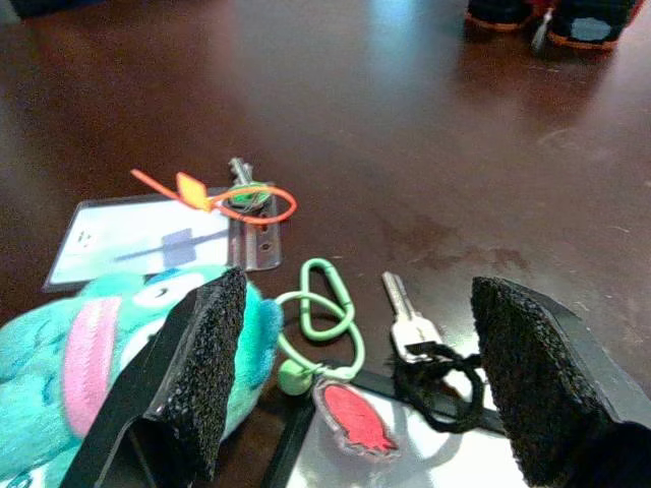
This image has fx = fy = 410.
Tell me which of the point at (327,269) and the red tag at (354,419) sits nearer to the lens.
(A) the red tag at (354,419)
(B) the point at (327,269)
A
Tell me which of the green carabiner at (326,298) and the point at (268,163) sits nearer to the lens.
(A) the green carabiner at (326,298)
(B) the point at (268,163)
A
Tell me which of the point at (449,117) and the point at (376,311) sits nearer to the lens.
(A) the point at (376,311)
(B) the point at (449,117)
A
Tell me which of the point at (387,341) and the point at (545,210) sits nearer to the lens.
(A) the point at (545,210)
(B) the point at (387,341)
B
